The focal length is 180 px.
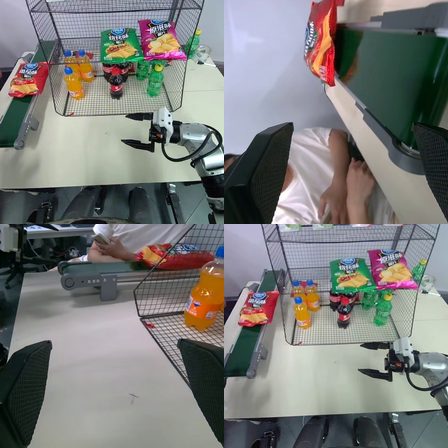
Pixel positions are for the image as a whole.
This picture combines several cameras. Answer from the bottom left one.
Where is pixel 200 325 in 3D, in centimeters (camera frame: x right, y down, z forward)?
(18.6, -2.1, 39.9)

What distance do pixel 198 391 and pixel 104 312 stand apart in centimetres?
37.7

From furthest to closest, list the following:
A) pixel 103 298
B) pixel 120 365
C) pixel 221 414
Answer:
pixel 103 298 → pixel 120 365 → pixel 221 414

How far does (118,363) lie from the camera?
318mm

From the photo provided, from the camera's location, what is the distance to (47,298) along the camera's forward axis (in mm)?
484

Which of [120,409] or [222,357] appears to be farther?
[120,409]

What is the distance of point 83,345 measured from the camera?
349 millimetres

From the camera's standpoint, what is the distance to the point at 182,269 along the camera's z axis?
1.708ft

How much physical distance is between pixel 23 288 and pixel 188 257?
480 mm

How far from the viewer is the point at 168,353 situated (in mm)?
347

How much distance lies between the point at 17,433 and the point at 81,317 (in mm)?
376

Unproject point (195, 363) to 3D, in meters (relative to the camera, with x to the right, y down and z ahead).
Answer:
(0.039, 0.013, 0.088)

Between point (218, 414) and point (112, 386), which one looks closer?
point (218, 414)

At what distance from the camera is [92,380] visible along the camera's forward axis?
0.284 m

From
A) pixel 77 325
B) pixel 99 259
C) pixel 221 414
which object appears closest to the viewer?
pixel 221 414

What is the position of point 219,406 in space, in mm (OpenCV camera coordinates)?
(41, 27, 72)

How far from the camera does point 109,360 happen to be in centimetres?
32.2

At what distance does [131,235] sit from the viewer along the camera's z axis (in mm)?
912

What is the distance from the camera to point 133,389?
0.280 metres

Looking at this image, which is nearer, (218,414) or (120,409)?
(218,414)

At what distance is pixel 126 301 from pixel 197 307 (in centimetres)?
18.1

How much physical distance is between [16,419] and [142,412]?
0.219 meters

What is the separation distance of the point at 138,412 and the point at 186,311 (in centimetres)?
25.2
